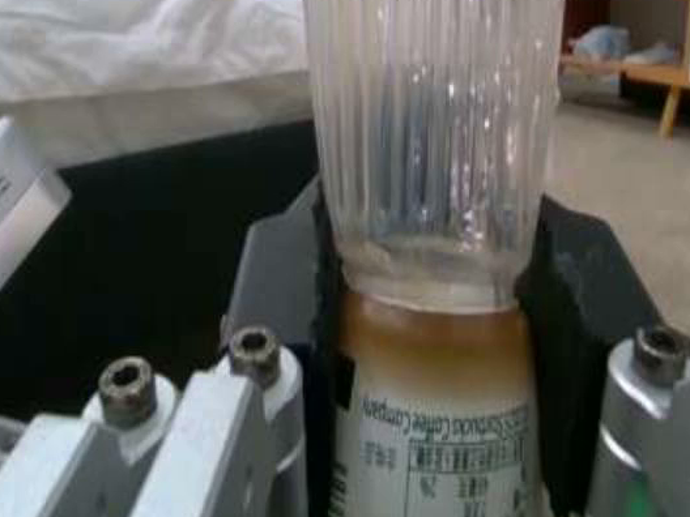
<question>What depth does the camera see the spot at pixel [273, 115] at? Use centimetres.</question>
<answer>72.0 cm</answer>
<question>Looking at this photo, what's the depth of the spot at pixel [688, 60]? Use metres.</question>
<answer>1.869 m</answer>
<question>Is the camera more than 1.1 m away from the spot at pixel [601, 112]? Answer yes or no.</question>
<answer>yes</answer>
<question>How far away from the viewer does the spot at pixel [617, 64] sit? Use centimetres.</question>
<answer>203.3 cm</answer>
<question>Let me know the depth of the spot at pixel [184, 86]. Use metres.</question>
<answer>0.639 m</answer>
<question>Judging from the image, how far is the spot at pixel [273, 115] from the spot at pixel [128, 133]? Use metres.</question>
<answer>0.162 m</answer>
